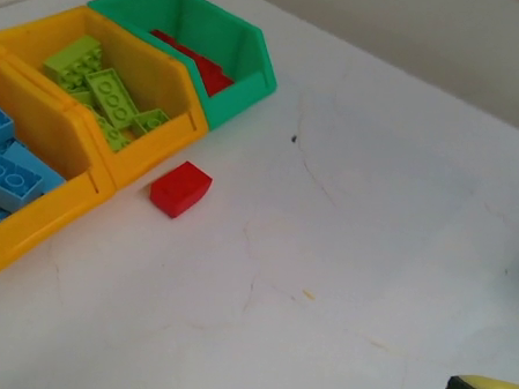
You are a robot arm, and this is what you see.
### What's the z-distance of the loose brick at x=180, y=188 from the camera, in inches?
15.6

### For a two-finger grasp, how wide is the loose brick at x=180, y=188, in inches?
2.0

